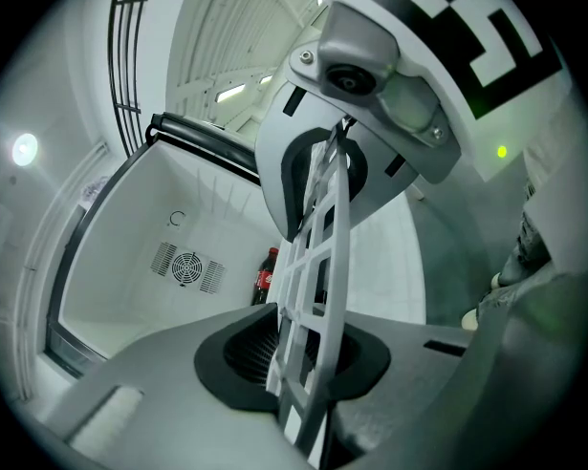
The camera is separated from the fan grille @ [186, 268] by 320 millimeters.
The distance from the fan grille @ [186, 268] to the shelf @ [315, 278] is 373 millimeters.
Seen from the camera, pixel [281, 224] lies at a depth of 115 millimeters.
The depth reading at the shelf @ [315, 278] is 99 millimeters.
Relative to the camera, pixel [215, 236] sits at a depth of 393 millimeters.
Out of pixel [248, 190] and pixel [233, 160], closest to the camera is pixel [233, 160].
